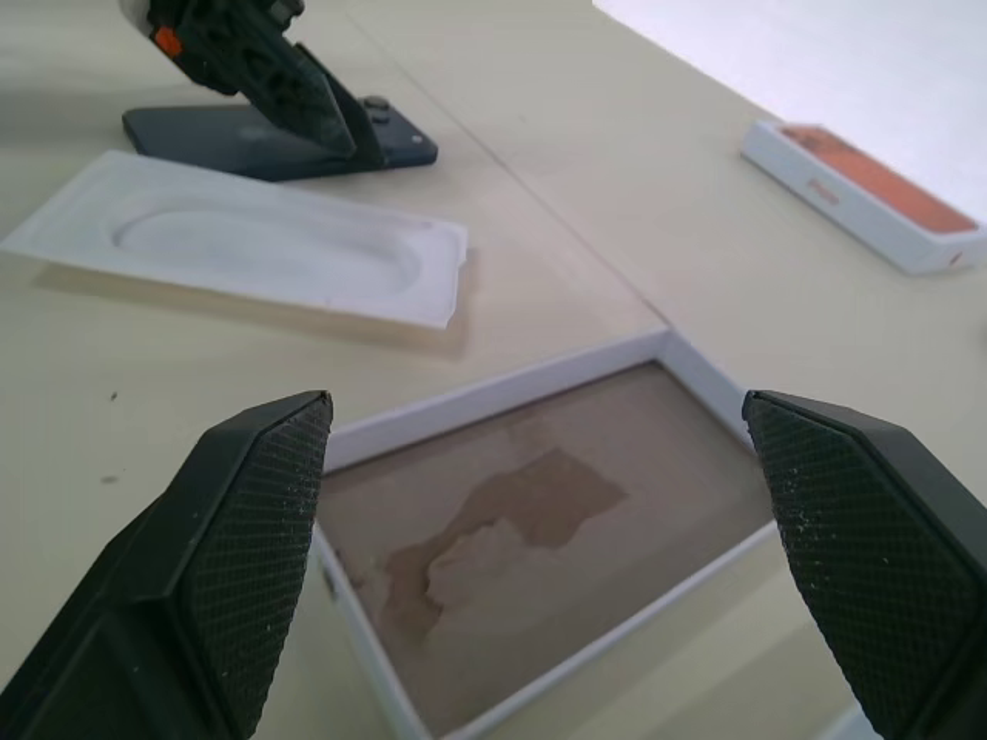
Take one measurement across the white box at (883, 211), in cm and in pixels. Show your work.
Actual size ≈ 19.5 cm
Edge pixels: (750, 131), (971, 264)
Apparent size = √((971 - 750)² + (264 - 131)²) = 258 px
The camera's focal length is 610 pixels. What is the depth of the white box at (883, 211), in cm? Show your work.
Depth = focal length × actual size / apparent size = 610 × 19.5 / 258 = 46.1 cm
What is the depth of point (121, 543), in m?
0.060
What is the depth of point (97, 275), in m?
0.247
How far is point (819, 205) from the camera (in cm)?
47.1
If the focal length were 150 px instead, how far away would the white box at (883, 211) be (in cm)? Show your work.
Depth = focal length × actual size / apparent size = 150 × 19.5 / 258 = 11.3 cm
